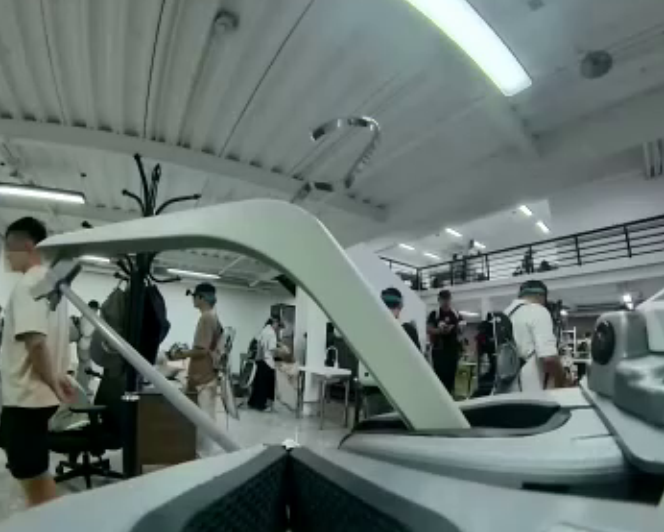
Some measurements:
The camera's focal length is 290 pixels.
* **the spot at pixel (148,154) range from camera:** 7.6 ft
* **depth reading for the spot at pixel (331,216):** 12.7 ft
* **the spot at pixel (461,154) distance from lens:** 8.7 ft
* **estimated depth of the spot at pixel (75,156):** 7.5 ft
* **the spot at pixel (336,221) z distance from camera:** 13.2 ft
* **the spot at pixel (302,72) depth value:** 6.1 ft
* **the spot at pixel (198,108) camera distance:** 6.8 ft
